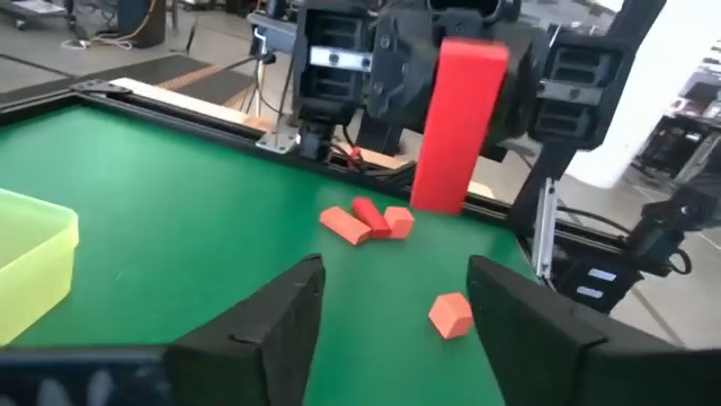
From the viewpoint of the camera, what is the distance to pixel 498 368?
0.087 metres

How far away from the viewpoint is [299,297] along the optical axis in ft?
0.256

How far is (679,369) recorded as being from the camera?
0.140 ft

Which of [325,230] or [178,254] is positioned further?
[325,230]

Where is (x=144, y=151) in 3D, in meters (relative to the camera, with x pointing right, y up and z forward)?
(-0.298, 0.074, 0.492)

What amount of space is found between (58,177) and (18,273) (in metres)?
0.224

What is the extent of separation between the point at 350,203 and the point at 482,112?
386mm

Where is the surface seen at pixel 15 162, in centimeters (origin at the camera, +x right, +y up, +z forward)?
(-38.1, 4.8, 39.4)

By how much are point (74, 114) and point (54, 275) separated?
380mm

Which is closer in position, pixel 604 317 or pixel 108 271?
pixel 604 317

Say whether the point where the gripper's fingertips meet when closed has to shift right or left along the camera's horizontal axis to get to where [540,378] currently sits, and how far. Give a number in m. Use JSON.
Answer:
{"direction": "right", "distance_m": 0.024}

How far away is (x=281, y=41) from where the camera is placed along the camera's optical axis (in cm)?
93.1

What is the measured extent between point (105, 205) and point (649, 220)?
2.571 feet

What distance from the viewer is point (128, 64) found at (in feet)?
10.267

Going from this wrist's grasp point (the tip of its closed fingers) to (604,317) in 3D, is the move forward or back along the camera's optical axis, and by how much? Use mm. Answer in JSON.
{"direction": "back", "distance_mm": 42}

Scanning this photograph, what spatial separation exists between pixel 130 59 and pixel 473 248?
149.70 inches

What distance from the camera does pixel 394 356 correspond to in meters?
0.321

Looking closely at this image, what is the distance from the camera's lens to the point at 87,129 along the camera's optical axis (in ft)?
1.630

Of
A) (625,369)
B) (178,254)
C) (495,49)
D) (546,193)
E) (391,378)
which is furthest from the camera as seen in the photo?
(546,193)

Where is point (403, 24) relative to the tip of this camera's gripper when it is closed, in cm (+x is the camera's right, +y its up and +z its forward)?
(1.1, 11.5, 8.1)

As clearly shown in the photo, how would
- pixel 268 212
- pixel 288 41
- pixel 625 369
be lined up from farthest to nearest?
1. pixel 288 41
2. pixel 268 212
3. pixel 625 369

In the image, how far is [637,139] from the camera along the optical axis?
3.541m

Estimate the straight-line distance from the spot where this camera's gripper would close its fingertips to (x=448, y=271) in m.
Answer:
0.365

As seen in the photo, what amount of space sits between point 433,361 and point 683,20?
421.8 cm

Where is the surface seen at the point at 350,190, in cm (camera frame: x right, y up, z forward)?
(-2.0, 2.6, 56.8)

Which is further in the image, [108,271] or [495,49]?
[108,271]

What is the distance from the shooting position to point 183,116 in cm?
60.0
